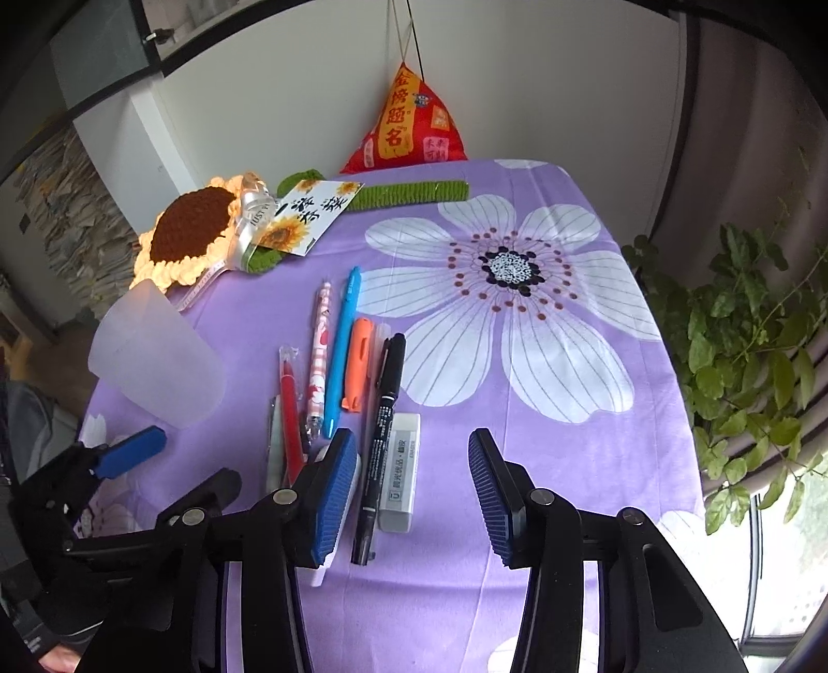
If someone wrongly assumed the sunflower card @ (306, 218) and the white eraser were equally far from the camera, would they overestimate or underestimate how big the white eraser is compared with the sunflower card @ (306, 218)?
overestimate
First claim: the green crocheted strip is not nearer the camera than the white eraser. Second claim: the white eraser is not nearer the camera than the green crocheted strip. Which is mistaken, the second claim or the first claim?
the second claim
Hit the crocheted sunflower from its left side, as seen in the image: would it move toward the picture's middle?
yes
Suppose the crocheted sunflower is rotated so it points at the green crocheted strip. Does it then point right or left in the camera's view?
right
